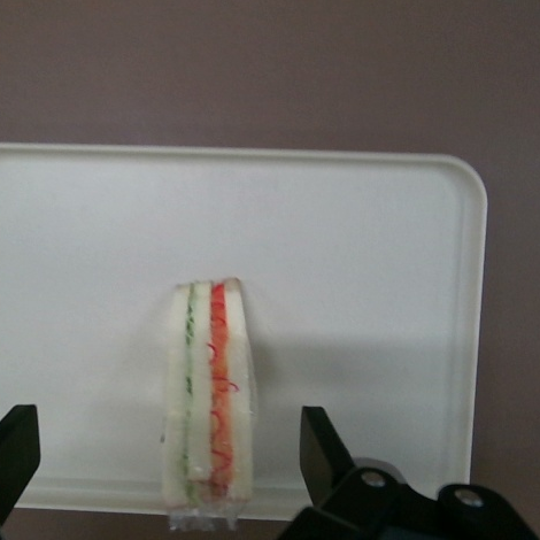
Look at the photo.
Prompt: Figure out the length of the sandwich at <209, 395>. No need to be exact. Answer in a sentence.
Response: I'd put the sandwich at <209, 395> at 15 centimeters.

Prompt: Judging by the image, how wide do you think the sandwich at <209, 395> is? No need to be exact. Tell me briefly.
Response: Maybe 5 centimeters.

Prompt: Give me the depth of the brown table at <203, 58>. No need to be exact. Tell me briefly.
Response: Roughly 32 centimeters from the viewpoint.

